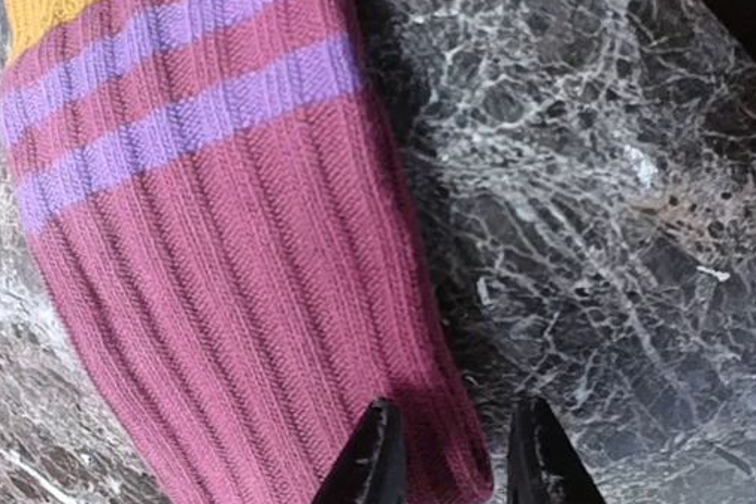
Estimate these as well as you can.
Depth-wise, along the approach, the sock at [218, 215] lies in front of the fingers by 2.2 cm.
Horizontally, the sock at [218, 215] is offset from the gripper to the left.
